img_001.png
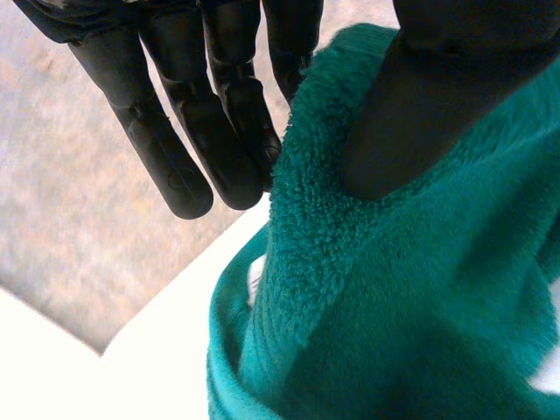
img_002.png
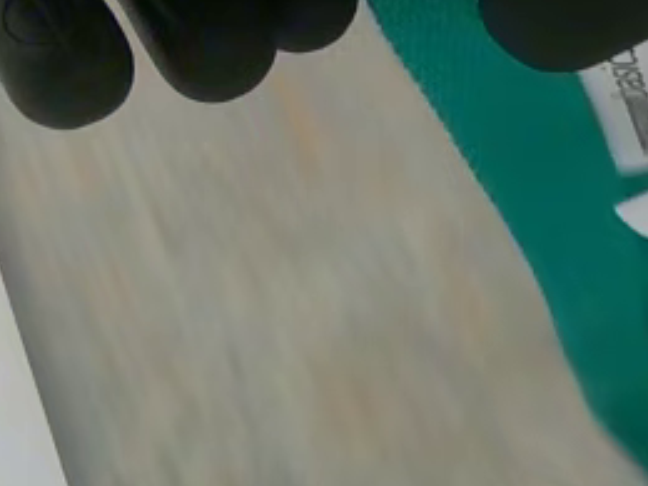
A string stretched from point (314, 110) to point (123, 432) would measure 23.3cm.
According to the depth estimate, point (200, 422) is 61.5cm from the camera.
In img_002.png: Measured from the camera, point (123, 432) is 62.6cm away.
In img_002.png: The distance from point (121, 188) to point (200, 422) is 15.9cm.
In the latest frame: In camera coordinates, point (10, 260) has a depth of 66.2cm.
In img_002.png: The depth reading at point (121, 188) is 64.8cm.
